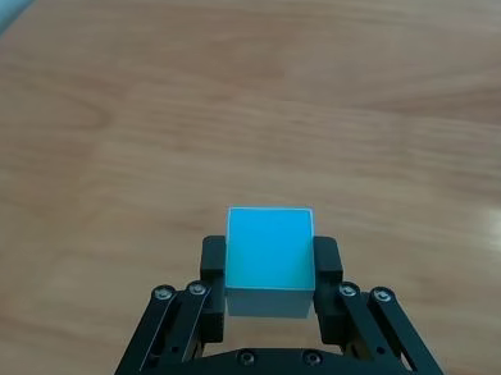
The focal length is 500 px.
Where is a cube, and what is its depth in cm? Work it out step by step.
Position in the image: (271, 239)
Endpoints: (270, 207), (270, 316)
Size in pixels = 316 - 207 = 109 px
Physical size ≈ 3.7 cm
Distance = focal length × physical size / size in pixels = 500 × 3.7 / 109 = 17.0 cm
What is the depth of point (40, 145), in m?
0.292
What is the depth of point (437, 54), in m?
0.308
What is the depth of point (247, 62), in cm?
32.0
